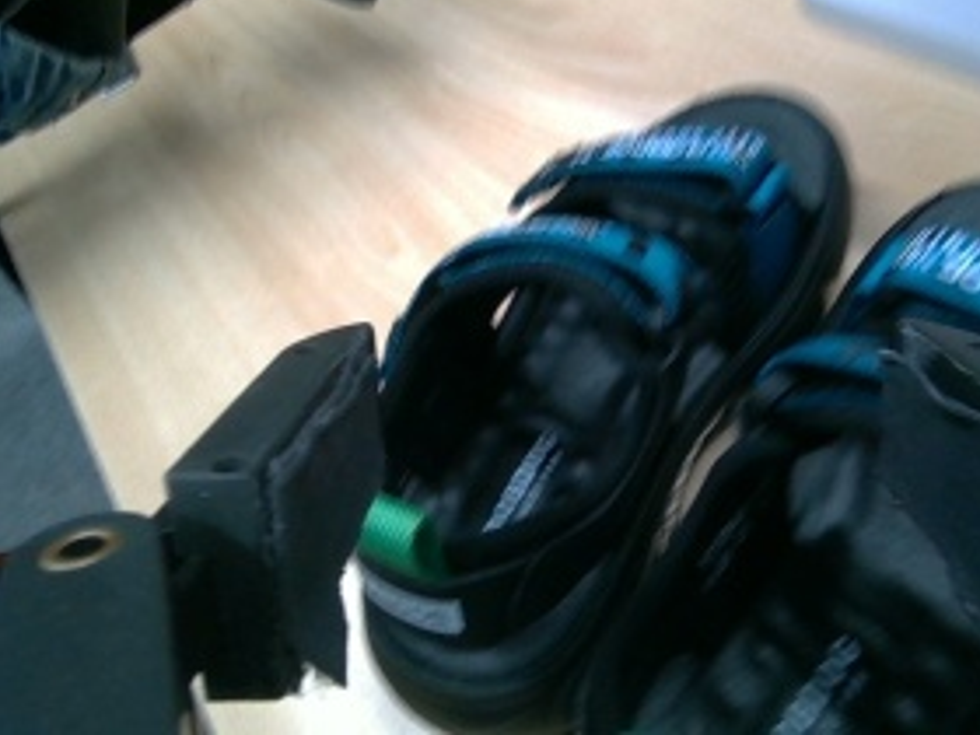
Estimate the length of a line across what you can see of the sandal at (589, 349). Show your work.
Real size ≈ 18.8 cm
Endpoints: (386, 674), (750, 93)
Apparent size = √((750 − 386)² + (674 − 93)²) = 686 px
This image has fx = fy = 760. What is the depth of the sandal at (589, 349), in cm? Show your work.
Depth = focal length × real size ÷ apparent size = 760 × 18.8 ÷ 686 = 20.8 cm
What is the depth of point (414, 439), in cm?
18.6
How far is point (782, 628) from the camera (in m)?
0.159
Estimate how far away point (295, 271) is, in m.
0.291
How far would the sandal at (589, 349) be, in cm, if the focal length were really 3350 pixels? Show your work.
Depth = focal length × real size ÷ apparent size = 3350 × 18.8 ÷ 686 = 91.8 cm
